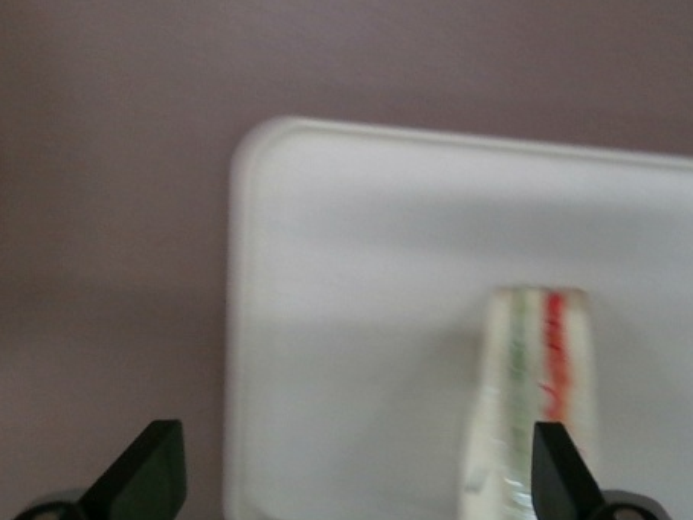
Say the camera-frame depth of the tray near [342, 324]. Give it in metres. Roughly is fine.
0.34 m
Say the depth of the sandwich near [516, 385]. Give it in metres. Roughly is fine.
0.29 m
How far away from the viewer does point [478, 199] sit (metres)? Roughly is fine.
0.31 m
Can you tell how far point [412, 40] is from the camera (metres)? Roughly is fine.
0.29 m
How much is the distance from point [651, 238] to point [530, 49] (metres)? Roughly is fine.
0.12 m
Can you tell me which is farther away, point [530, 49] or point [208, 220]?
point [208, 220]
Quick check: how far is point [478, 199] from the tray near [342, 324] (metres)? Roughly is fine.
0.10 m
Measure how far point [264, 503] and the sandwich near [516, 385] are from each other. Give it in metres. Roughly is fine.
0.18 m
